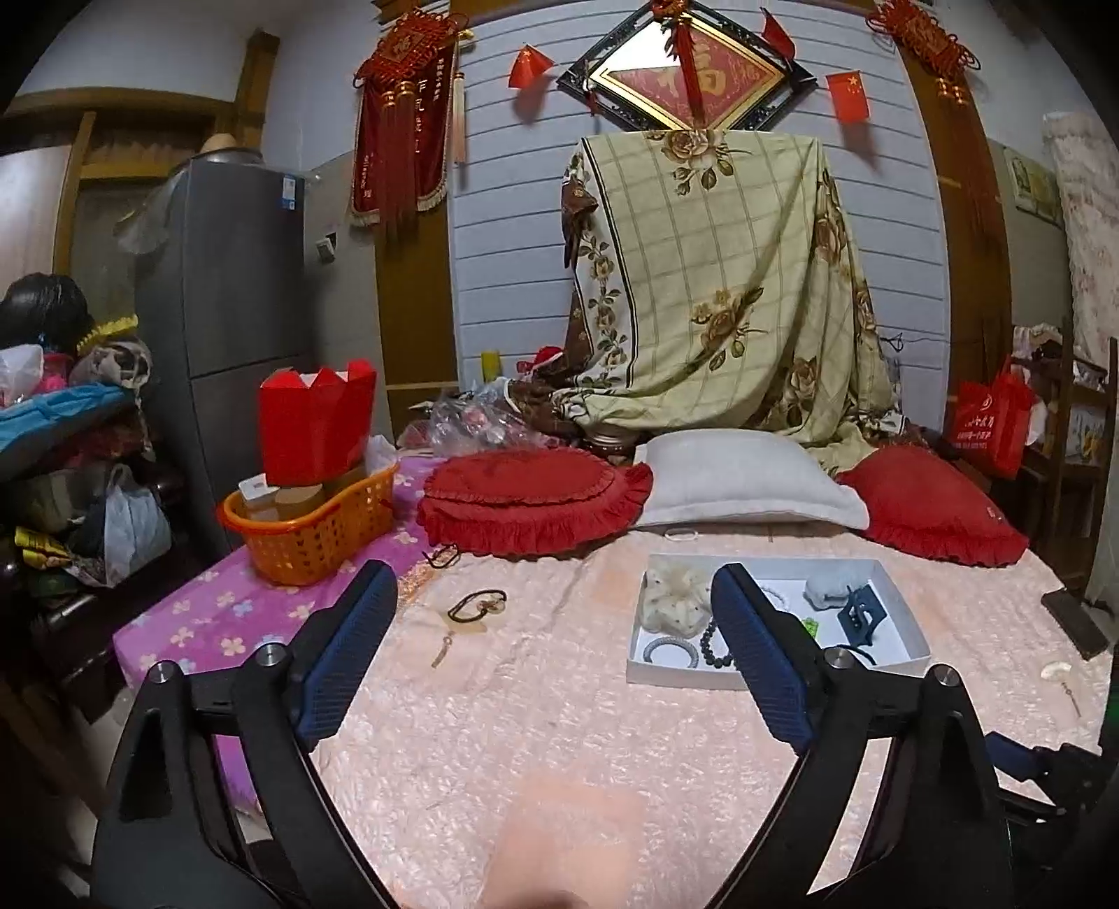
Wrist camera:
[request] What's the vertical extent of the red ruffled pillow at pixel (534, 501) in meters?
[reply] 0.093 metres.
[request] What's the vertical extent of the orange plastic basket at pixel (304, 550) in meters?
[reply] 0.109 metres.
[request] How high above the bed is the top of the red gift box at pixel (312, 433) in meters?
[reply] 0.286 metres.
